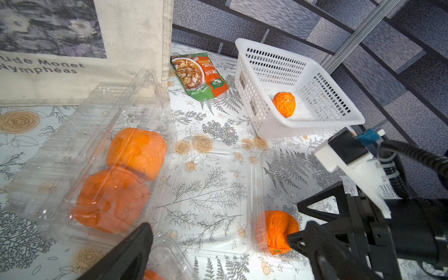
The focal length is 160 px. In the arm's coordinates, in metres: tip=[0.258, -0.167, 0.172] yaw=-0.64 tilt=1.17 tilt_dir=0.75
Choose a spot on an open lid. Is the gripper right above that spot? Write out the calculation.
Open lid: at (208, 194)
Going straight down, the gripper lands at: (181, 251)
Gap right in the picture ≈ 0.032 m
Gap up in the picture ≈ 0.076 m
Picture right, in the arm's axes = (cos(yaw), sin(yaw)) = (cos(-0.64), sin(-0.64)) = (0.802, -0.597)
Picture up, in the arm's axes = (-sin(yaw), cos(yaw)) = (0.597, 0.802)
Move = gap right × picture right + gap up × picture up = 0.032 × (0.802, -0.597) + 0.076 × (0.597, 0.802) = (0.071, 0.042) m
Goal = tip + move = (0.258, -0.167) + (0.071, 0.042) = (0.329, -0.125) m
Length of the move = √(0.071² + 0.042²) = 0.082 m
Lined up (within 0.02 m)? 0.082 ≥ 0.02, so no
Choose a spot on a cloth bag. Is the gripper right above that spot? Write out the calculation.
Cloth bag: at (133, 42)
Going straight down, the gripper lands at: (181, 251)
Gap right in the picture ≈ -0.131 m
Gap up in the picture ≈ 0.236 m
Picture right, in the arm's axes = (cos(yaw), sin(yaw)) = (cos(-0.64), sin(-0.64)) = (0.802, -0.597)
Picture up, in the arm's axes = (-sin(yaw), cos(yaw)) = (0.597, 0.802)
Move = gap right × picture right + gap up × picture up = -0.131 × (0.802, -0.597) + 0.236 × (0.597, 0.802) = (0.036, 0.267) m
Goal = tip + move = (0.258, -0.167) + (0.036, 0.267) = (0.294, 0.100) m
Length of the move = √(0.036² + 0.267²) = 0.269 m
Lined up (within 0.02 m)? 0.269 ≥ 0.02, so no
